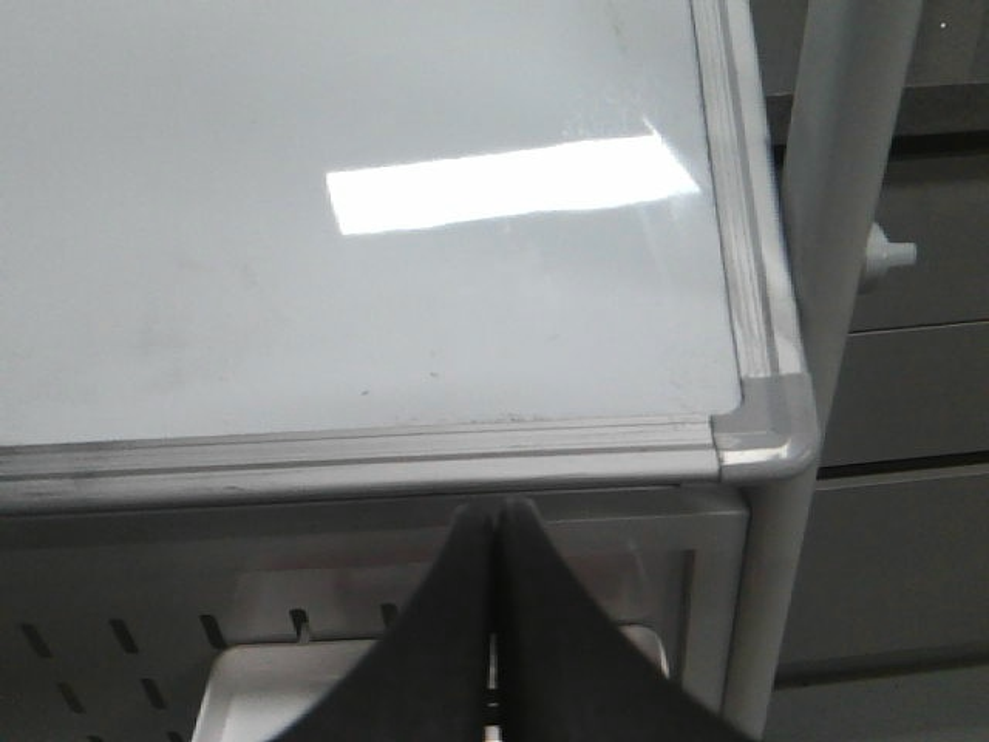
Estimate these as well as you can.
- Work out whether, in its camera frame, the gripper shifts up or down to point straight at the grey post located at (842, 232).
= up
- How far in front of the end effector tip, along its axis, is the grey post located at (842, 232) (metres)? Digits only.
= 0.125
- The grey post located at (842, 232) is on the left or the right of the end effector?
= right
